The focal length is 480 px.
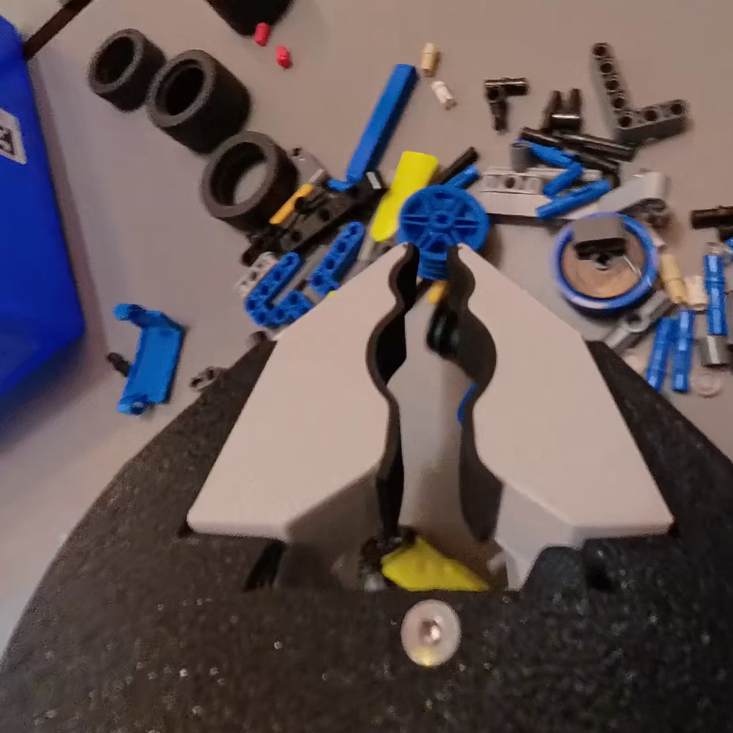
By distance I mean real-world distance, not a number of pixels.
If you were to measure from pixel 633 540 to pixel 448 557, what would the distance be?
105 millimetres

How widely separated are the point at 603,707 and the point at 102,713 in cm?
4.6

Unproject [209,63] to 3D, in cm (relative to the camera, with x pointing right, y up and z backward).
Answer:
(-6.9, 14.0, -21.5)

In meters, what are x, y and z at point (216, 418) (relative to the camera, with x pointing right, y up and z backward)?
(-0.023, -0.007, -0.086)

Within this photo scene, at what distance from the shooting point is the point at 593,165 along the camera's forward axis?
145 mm

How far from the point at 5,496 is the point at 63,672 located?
251 millimetres

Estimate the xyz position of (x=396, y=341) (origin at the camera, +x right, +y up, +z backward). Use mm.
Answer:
(7, 6, -104)

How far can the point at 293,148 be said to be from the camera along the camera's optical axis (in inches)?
8.52

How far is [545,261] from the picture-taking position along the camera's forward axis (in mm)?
155

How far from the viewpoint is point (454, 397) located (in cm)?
16.6

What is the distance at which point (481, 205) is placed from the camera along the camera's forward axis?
0.154 metres

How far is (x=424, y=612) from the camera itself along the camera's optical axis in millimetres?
56

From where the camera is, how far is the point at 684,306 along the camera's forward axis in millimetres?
131

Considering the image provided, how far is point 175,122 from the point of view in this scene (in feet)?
0.726

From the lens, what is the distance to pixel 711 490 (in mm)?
65
